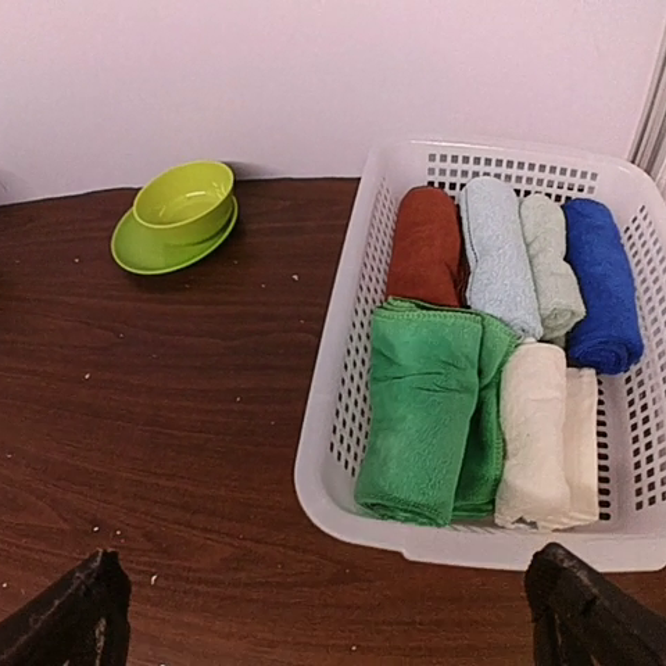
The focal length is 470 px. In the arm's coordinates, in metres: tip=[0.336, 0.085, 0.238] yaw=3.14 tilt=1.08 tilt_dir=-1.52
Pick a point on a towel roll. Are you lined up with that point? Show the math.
Towel roll: at (501, 292)
Going straight down, the gripper lands at: (367, 623)
Offset right in the image ≈ 0.110 m
Offset up in the image ≈ 0.199 m
Image right, in the arm's axes = (cos(yaw), sin(yaw)) = (cos(3.14), sin(3.14)) = (-1.000, 0.002)
Image up, in the arm's axes = (-sin(yaw), cos(yaw)) = (-0.002, -1.000)
Move = offset right · image right + offset up · image up = 0.110 · (-1.000, 0.002) + 0.199 · (-0.002, -1.000) = (-0.110, -0.199) m
New position = tip + move = (0.336, 0.085) + (-0.110, -0.199) = (0.226, -0.114) m
Distance to move = √((-0.110)² + (-0.199)²) = 0.227 m
Lined up (within 0.02 m)? 0.227 ≥ 0.02, so no
